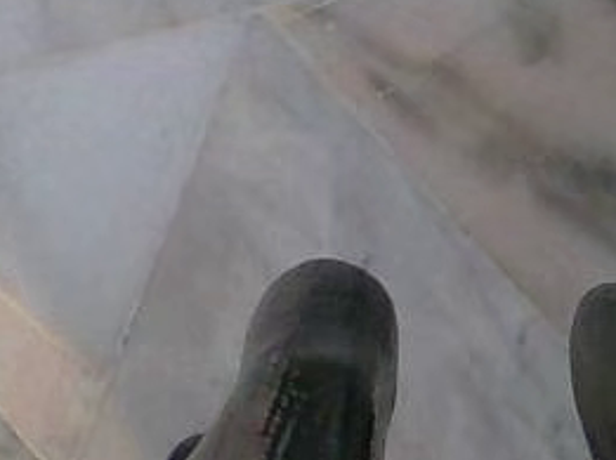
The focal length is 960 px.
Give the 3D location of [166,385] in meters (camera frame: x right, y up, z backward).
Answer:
(-0.094, -0.105, -0.643)

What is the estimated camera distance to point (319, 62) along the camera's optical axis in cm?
66.9

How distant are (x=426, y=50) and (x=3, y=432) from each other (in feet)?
1.273

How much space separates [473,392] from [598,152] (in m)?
0.191

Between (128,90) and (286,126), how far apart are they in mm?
112

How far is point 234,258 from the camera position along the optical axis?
2.142 ft

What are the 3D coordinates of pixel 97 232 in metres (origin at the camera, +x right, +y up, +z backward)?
(-0.142, -0.002, -0.656)

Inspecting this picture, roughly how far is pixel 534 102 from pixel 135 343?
32.3cm

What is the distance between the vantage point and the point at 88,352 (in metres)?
0.646

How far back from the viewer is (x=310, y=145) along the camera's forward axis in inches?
26.06

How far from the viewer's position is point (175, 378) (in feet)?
2.110

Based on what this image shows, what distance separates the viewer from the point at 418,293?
2.132 ft

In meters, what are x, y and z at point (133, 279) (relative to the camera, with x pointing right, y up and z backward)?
(-0.117, -0.034, -0.651)

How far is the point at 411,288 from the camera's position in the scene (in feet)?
2.134

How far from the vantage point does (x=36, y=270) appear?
25.70 inches

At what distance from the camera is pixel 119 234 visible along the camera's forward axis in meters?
0.655

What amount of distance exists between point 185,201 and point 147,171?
0.110 ft

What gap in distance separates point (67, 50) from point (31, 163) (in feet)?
0.271
